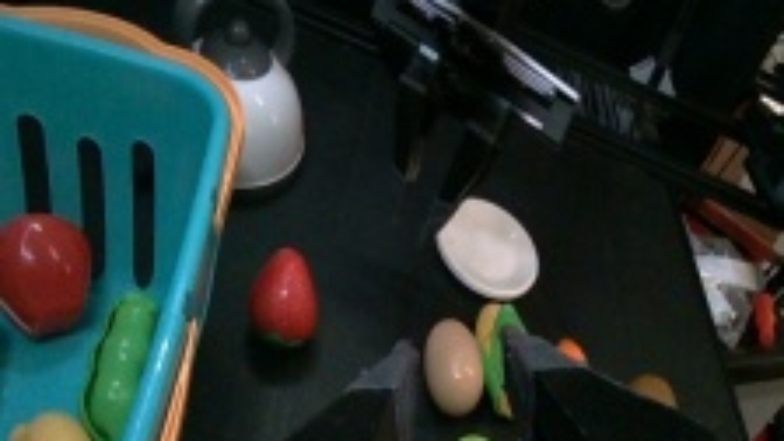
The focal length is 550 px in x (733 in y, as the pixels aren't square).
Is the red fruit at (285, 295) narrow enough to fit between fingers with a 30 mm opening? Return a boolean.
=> False
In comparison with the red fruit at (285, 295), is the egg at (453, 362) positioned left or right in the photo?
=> Right.
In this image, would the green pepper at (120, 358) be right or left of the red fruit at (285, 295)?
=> Left.
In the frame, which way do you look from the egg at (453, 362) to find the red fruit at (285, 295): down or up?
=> Up.
